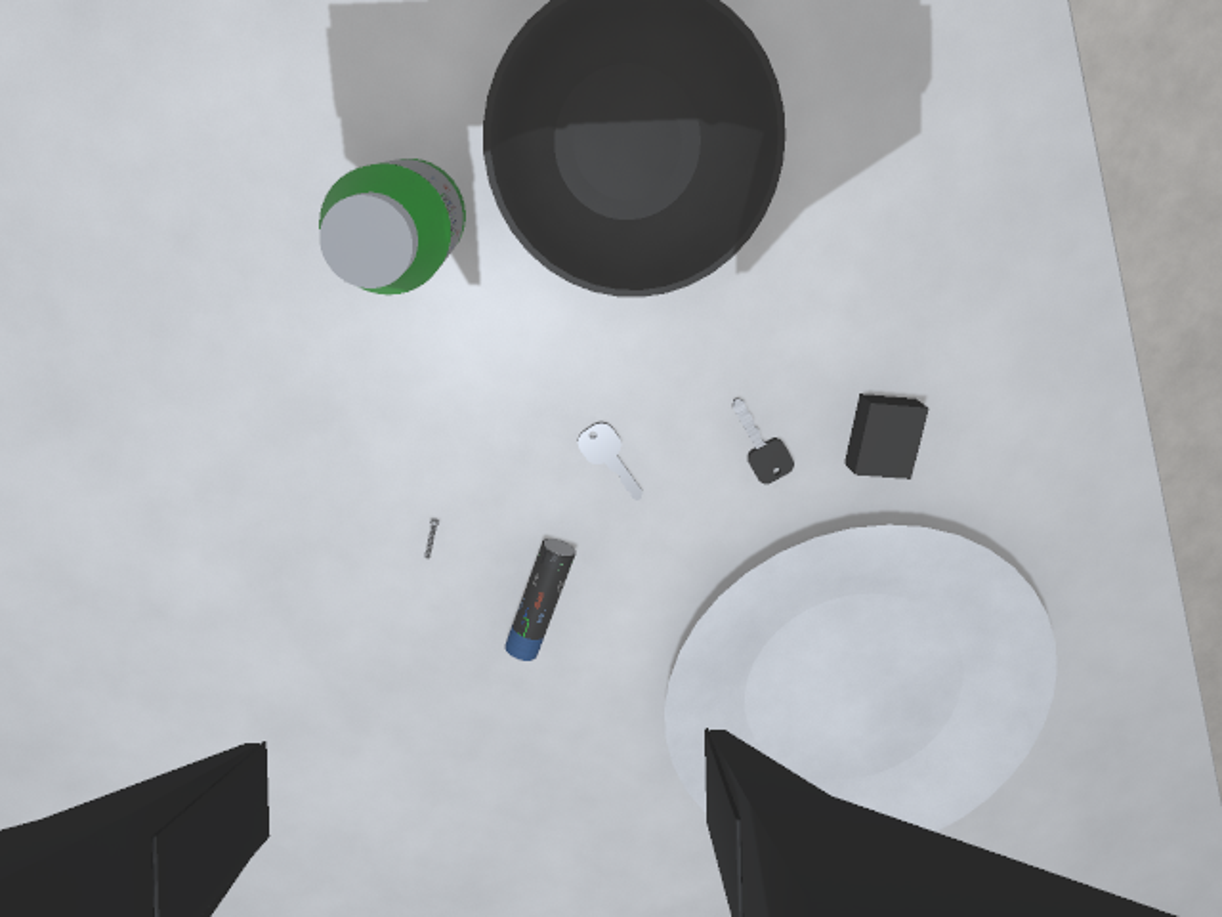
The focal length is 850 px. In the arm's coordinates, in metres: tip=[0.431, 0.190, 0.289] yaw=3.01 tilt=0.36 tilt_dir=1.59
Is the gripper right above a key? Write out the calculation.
Key: pixel (608, 453)
Spot straight below the gripper: (525, 361)
Gap right in the image ≈ 0.039 m
Gap up in the image ≈ -0.048 m
Image right, in the arm's axes = (cos(yaw), sin(yaw)) = (cos(3.01), sin(3.01)) = (-0.991, 0.131)
Image up, in the arm's axes = (-sin(yaw), cos(yaw)) = (-0.131, -0.991)
Move = gap right × image right + gap up × image up = 0.039 × (-0.991, 0.131) + (-0.048) × (-0.131, -0.991) = (-0.032, 0.053) m
Goal = tip + move = (0.431, 0.190) + (-0.032, 0.053) = (0.399, 0.243) m
Length of the move = √((-0.032)² + 0.053²) = 0.062 m
Lined up (within 0.02 m)? 0.062 ≥ 0.02, so no
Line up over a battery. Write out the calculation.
Battery: pixel (539, 598)
Spot straight below the gripper: (525, 361)
Gap right in the image ≈ 0.000 m
Gap up in the image ≈ -0.120 m
Image right, in the arm's axes = (cos(yaw), sin(yaw)) = (cos(3.01), sin(3.01)) = (-0.991, 0.131)
Image up, in the arm's axes = (-sin(yaw), cos(yaw)) = (-0.131, -0.991)
Move = gap right × image right + gap up × image up = 0.000 × (-0.991, 0.131) + (-0.120) × (-0.131, -0.991) = (0.016, 0.119) m
Goal = tip + move = (0.431, 0.190) + (0.016, 0.119) = (0.447, 0.309) m
Length of the move = √(0.016² + 0.119²) = 0.120 m
Lined up before the move (within 0.02 m)? 0.120 ≥ 0.02, so no
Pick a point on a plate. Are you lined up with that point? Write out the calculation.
Plate: pixel (873, 671)
Spot straight below the gripper: (525, 361)
Gap right in the image ≈ 0.185 m
Gap up in the image ≈ -0.188 m
Image right, in the arm's axes = (cos(yaw), sin(yaw)) = (cos(3.01), sin(3.01)) = (-0.991, 0.131)
Image up, in the arm's axes = (-sin(yaw), cos(yaw)) = (-0.131, -0.991)
Move = gap right × image right + gap up × image up = 0.185 × (-0.991, 0.131) + (-0.188) × (-0.131, -0.991) = (-0.159, 0.211) m
Goal = tip + move = (0.431, 0.190) + (-0.159, 0.211) = (0.272, 0.401) m
Length of the move = √((-0.159)² + 0.211²) = 0.264 m
Lined up (within 0.02 m)? 0.264 ≥ 0.02, so no
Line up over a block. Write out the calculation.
Block: pixel (886, 436)
Spot straight below the gripper: (525, 361)
Gap right in the image ≈ 0.176 m
Gap up in the image ≈ -0.041 m
Image right, in the arm's axes = (cos(yaw), sin(yaw)) = (cos(3.01), sin(3.01)) = (-0.991, 0.131)
Image up, in the arm's axes = (-sin(yaw), cos(yaw)) = (-0.131, -0.991)
Move = gap right × image right + gap up × image up = 0.176 × (-0.991, 0.131) + (-0.041) × (-0.131, -0.991) = (-0.169, 0.064) m
Goal = tip + move = (0.431, 0.190) + (-0.169, 0.064) = (0.262, 0.254) m
Length of the move = √((-0.169)² + 0.064²) = 0.181 m
Lined up before the move (within 0.02 m)? 0.181 ≥ 0.02, so no
